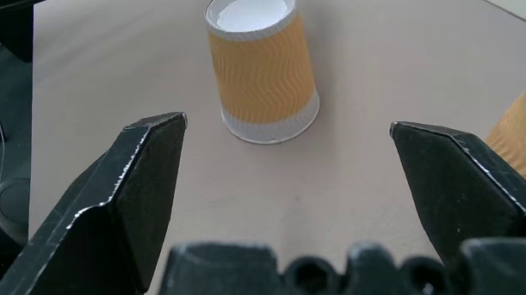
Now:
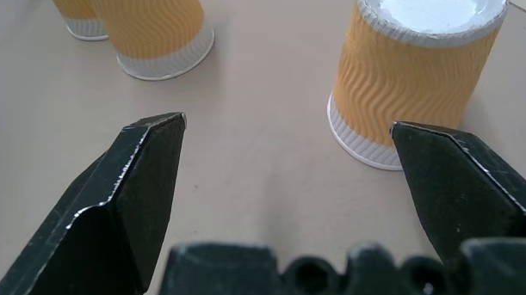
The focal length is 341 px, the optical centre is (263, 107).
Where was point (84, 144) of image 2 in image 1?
[189, 203]
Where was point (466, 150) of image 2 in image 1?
on the gripper
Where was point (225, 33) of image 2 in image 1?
[327, 99]
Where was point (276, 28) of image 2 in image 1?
[381, 98]
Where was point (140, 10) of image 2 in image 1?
[265, 81]
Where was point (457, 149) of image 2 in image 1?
on the gripper
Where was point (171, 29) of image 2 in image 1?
[288, 98]
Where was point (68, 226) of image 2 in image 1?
on the gripper
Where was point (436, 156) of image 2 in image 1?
on the gripper
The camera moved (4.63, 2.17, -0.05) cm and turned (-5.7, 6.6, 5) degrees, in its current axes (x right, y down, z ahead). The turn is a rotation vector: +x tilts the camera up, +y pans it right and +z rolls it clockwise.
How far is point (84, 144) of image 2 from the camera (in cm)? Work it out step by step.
Same point in image 1: (189, 203)
Lens distortion: small
With the camera's turn undone = (189, 203) rotated by (5.7, -6.6, -5) degrees = (156, 177)
Parallax in x = 156 − 84 = 72 px
Pixels from centre = 156 − 263 = -107 px
Depth = (focal length × move right − pixels from centre × move ahead) / parallax = (341 × 4.63 − (-107) × (-0.05)) / 72 = (1578.83 − 5.35) / 72 = 1573.48 / 72 = 21.9 cm
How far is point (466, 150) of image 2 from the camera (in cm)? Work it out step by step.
Same point in image 1: it moves with the camera, so can't triangulate
Depth by eye ≈ 7.2 cm
